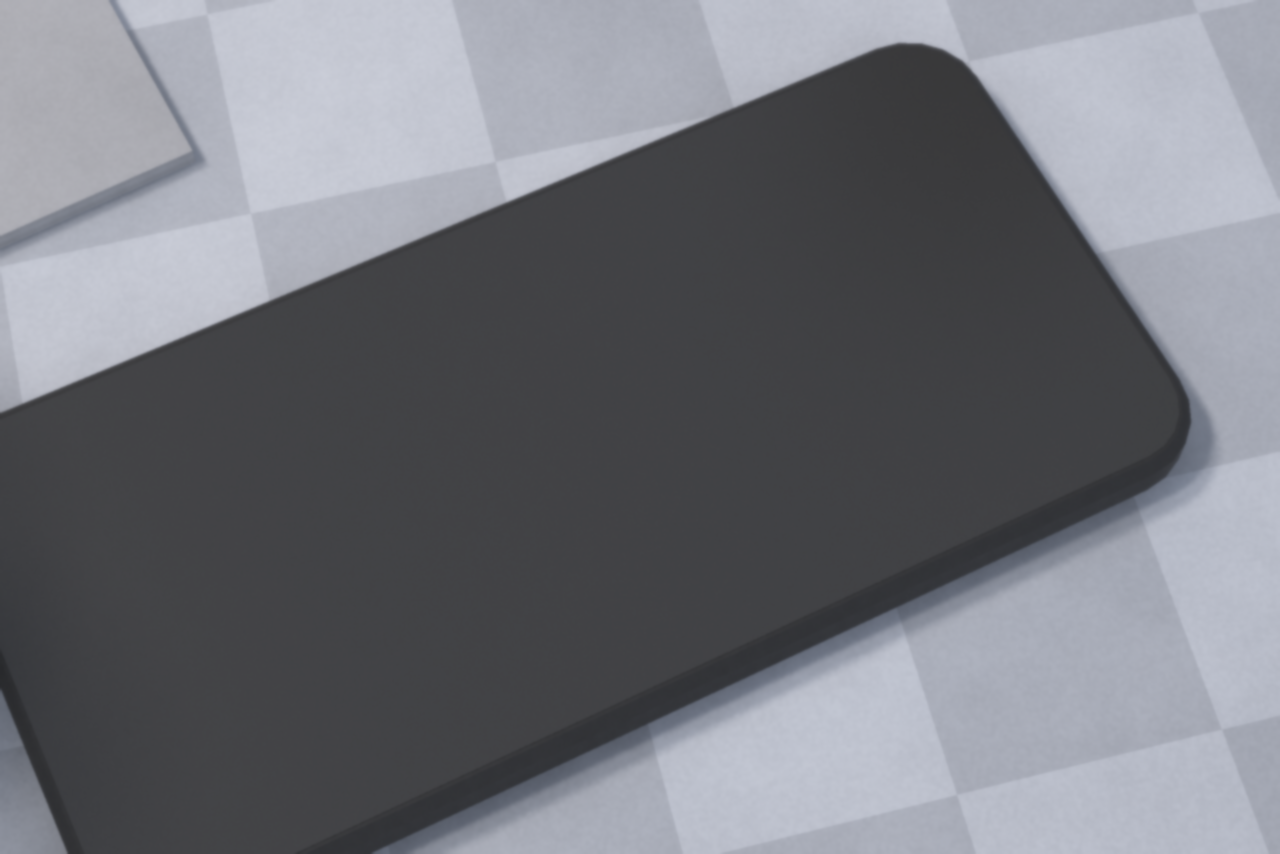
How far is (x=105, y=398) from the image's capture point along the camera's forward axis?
339 mm

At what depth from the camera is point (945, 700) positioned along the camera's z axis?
0.329 metres

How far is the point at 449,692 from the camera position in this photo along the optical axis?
32.1 centimetres

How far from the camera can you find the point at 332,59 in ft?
1.228

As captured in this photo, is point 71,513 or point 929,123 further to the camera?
point 929,123

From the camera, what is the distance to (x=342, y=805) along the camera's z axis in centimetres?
31.4

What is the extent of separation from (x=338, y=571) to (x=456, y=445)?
23mm

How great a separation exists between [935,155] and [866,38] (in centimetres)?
2.8

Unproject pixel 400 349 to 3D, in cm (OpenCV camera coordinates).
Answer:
(-3.2, -1.1, 34.3)

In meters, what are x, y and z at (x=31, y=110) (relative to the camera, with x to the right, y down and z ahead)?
(-0.088, -0.046, 0.366)

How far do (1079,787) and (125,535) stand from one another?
0.128 metres

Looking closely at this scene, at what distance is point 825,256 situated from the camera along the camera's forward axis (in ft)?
1.148

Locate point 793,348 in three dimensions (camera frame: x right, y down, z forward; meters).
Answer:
(0.021, -0.011, 0.343)

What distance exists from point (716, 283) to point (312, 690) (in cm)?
7.9

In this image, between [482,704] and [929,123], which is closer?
[482,704]

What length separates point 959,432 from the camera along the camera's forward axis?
13.29 inches

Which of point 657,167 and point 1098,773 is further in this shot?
point 657,167

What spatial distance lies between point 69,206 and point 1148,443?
15.4 centimetres

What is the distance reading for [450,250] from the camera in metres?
0.350

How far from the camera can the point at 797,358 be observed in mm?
343

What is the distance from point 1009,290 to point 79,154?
13.4 cm
